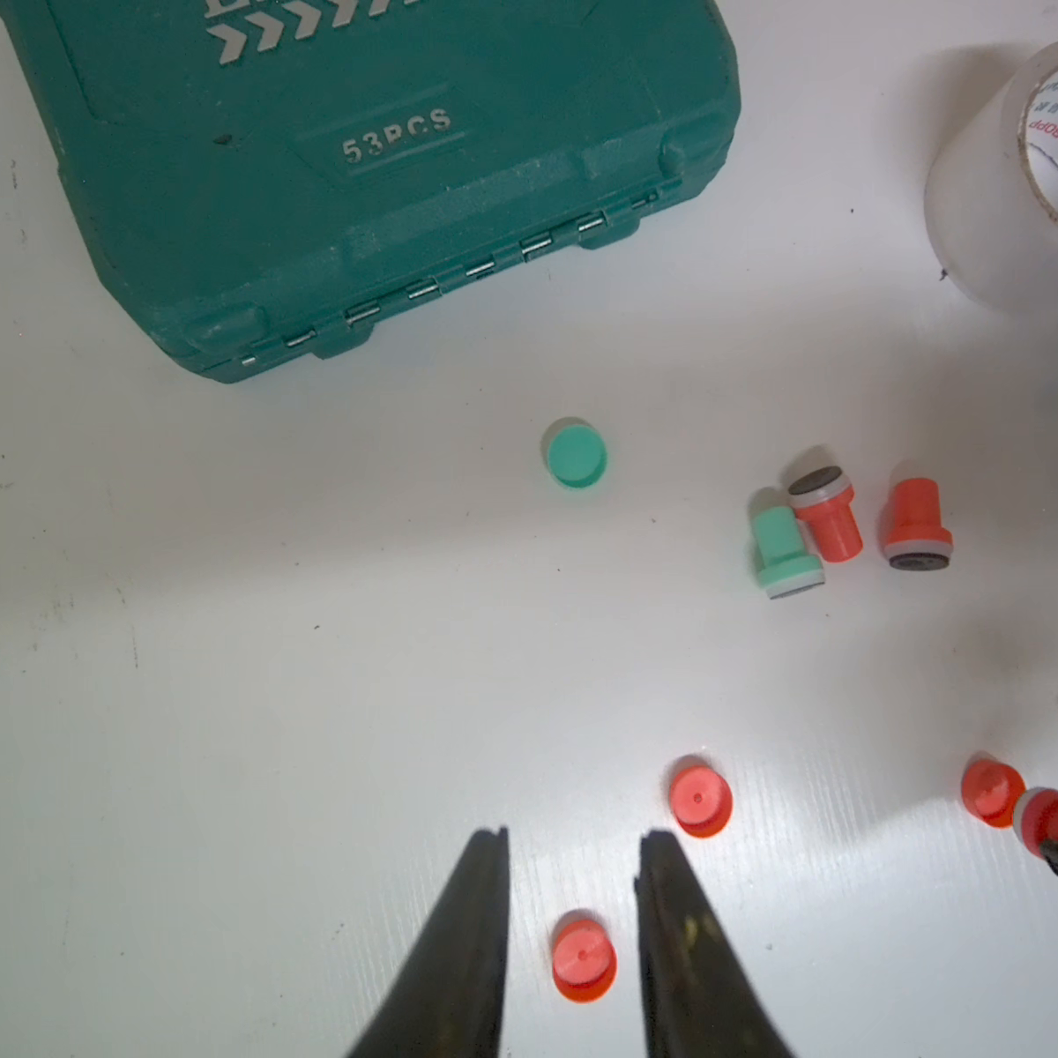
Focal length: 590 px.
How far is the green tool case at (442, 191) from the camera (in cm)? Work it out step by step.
Physical size ≈ 23.2 cm
Opposite edges: (66, 191), (700, 191)
Apparent size = 700 - 66 = 634 px
Distance from the camera = focal length · physical size / apparent size = 590 · 23.2 / 634 = 21.6 cm
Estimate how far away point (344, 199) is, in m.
0.204
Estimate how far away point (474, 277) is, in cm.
23.3
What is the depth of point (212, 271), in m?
0.198
